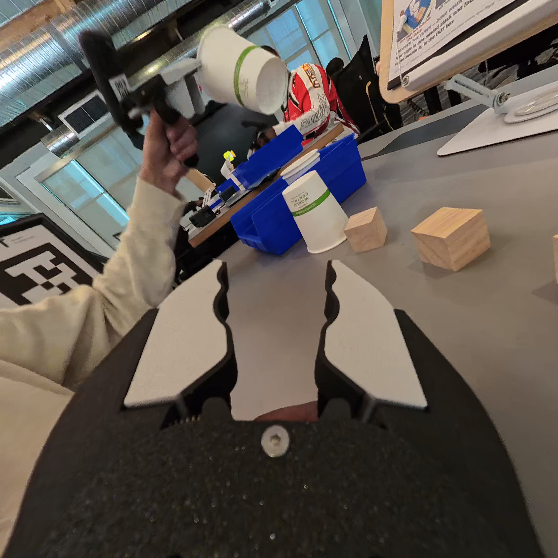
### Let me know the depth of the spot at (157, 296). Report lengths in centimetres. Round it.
Around 48 cm.

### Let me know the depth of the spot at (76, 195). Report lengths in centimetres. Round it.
Around 426 cm.

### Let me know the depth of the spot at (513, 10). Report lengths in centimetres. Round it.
Around 23 cm.

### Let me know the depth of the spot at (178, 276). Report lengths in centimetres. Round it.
Around 107 cm.

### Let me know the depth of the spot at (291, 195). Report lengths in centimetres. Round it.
Around 36 cm.

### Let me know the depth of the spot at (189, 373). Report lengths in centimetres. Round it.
Around 7 cm.

